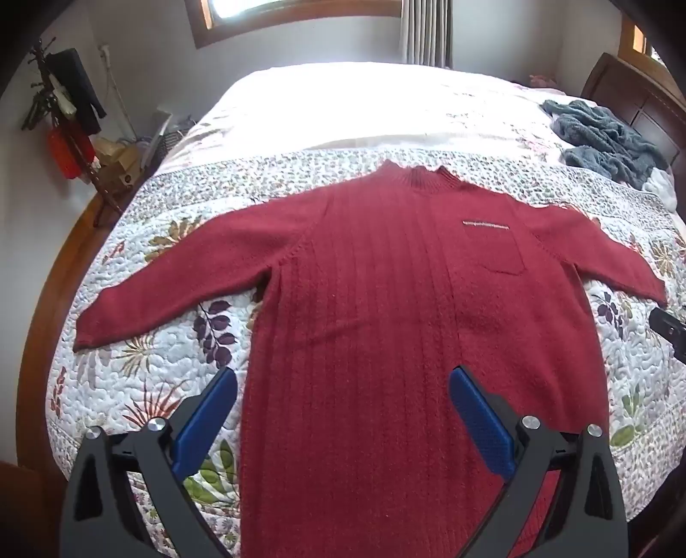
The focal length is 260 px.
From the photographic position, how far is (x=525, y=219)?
36.8 cm

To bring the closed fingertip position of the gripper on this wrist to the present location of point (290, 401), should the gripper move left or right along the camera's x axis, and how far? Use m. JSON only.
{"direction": "left", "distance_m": 0.052}

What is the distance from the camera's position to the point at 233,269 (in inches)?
12.93

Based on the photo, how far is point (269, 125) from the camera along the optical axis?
623 mm

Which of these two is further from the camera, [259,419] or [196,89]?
[196,89]

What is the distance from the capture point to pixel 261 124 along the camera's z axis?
2.077 ft

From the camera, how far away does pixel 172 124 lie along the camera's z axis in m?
1.391

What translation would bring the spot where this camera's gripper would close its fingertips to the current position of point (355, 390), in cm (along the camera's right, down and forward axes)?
(1.3, 6.3, 11.8)

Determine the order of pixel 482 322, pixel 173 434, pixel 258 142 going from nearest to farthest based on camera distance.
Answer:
pixel 173 434 → pixel 482 322 → pixel 258 142

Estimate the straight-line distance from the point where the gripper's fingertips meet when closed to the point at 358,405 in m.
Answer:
0.134

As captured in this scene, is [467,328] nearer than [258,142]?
Yes

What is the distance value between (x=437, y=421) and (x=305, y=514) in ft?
0.526

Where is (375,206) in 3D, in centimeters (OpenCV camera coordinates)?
(5.1, -13.3, 39.4)

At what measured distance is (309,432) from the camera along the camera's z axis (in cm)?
22.6

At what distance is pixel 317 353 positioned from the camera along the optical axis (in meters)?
0.270

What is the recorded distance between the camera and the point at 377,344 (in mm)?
272

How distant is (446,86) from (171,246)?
1.073 m

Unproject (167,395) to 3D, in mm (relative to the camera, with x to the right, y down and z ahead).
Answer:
(-212, 125, 249)

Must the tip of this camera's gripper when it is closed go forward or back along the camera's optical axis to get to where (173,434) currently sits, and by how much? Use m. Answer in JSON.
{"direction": "back", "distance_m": 0.068}

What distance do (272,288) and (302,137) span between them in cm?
46.3

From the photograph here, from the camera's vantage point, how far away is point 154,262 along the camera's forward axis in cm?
36.1

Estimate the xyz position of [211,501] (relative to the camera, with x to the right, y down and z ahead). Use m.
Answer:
(-0.141, 0.224, 0.188)

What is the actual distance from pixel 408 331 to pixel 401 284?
0.201 ft

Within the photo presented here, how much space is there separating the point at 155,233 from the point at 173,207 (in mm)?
79

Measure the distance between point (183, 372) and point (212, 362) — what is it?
0.162 ft

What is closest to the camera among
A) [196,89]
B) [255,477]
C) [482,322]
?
[255,477]

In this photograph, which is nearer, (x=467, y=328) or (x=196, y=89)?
(x=467, y=328)
